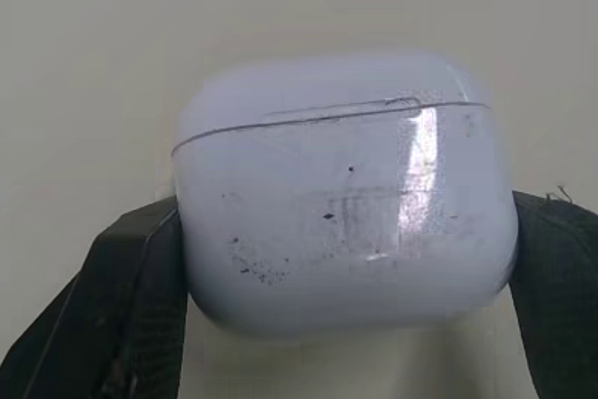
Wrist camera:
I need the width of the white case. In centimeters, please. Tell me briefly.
The white case: about 4.8 centimeters.
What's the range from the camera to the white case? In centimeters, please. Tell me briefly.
Maybe 8.2 centimeters.
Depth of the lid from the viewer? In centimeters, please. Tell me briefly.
Somewhere near 8.9 centimeters.
